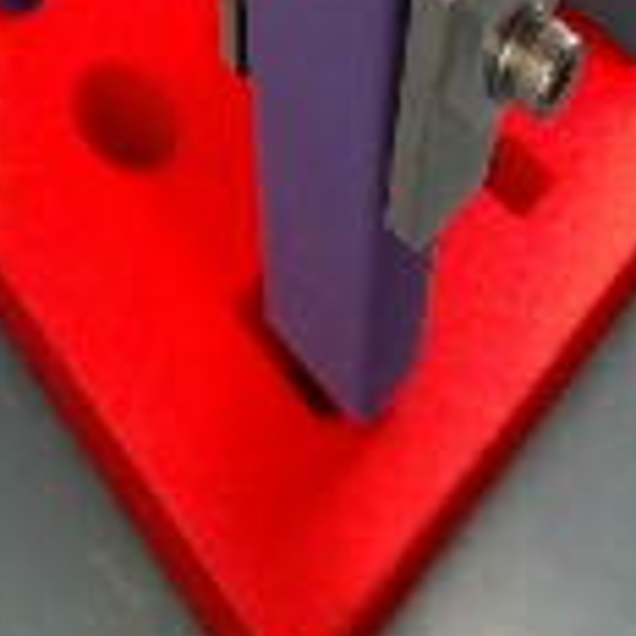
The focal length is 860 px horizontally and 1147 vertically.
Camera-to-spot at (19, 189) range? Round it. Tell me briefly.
23 cm or so.
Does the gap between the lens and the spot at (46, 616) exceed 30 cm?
no
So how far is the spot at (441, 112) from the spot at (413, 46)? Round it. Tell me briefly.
approx 1 cm
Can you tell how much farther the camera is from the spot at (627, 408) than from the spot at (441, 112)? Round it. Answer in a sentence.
The spot at (627, 408) is farther by 15 cm.
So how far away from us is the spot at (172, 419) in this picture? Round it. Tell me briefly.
21 cm from the camera.
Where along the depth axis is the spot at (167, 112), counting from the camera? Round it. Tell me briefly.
Depth: 25 cm.
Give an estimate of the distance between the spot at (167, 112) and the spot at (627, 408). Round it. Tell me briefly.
Roughly 16 cm in a straight line.
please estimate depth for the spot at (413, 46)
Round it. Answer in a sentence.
The camera is 12 cm from the spot at (413, 46).
